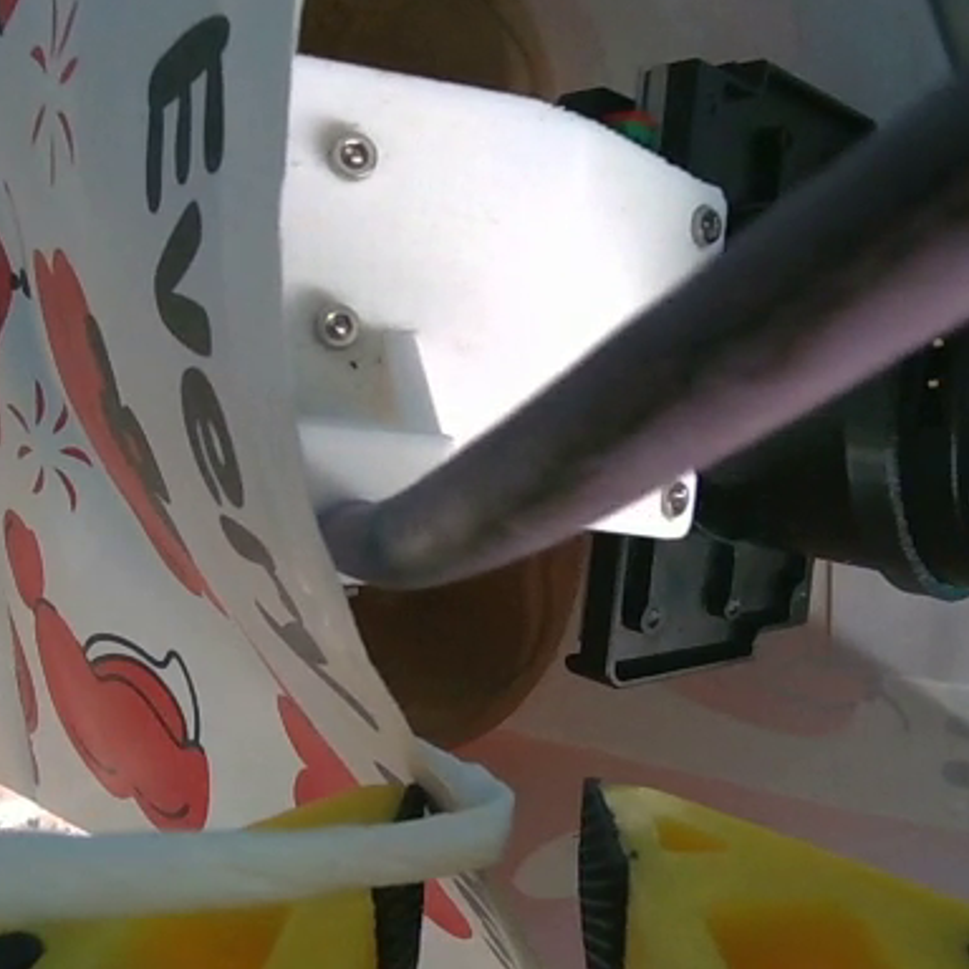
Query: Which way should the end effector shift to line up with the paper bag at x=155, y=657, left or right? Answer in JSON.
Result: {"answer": "left"}
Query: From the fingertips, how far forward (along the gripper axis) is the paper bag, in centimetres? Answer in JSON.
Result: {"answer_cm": 5.8}
